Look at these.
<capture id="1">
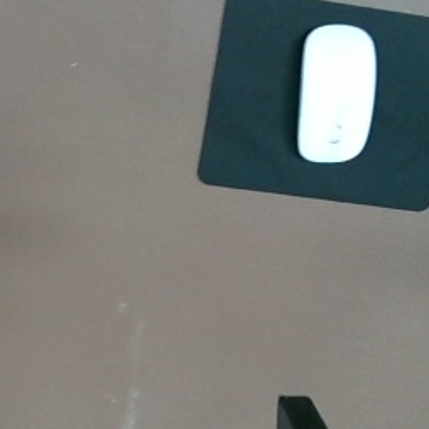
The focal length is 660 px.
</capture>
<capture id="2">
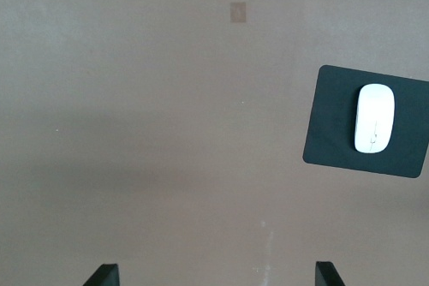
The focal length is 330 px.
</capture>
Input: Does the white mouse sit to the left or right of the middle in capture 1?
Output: right
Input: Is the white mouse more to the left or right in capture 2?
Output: right
